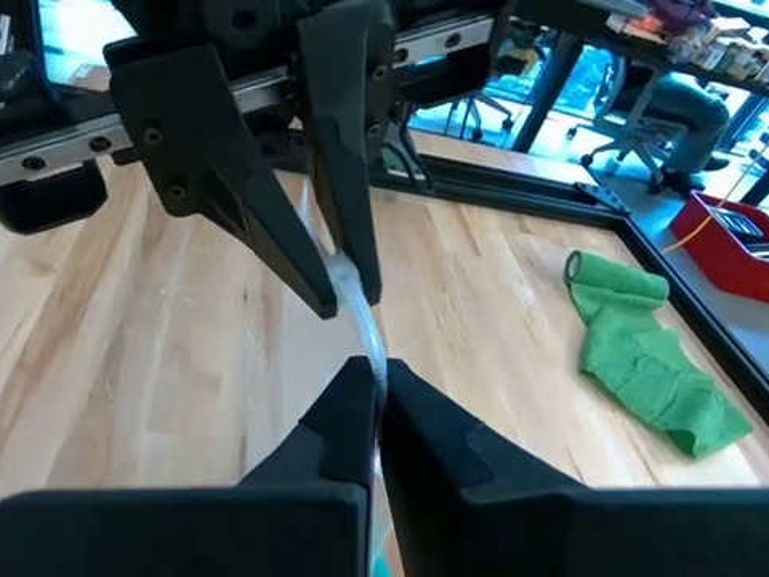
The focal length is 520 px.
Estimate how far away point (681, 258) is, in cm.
240.2
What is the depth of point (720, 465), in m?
0.41
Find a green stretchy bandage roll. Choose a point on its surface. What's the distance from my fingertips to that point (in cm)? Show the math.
Where the fingertips would meet: at (379, 378), depth ≈ 10.9 cm
Green stretchy bandage roll: at (636, 363), depth ≈ 47.9 cm
Ahead = object depth - fingertip depth = 47.9 - 10.9 = 37.0 cm
Right of the fingertips ≈ 27.5 cm
Down from the fingertips ≈ 4.9 cm
Distance = √(ahead² + right² + down²) = √(37.0² + 27.5² + 4.9²) = 46.4 cm
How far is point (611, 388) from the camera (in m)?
0.44
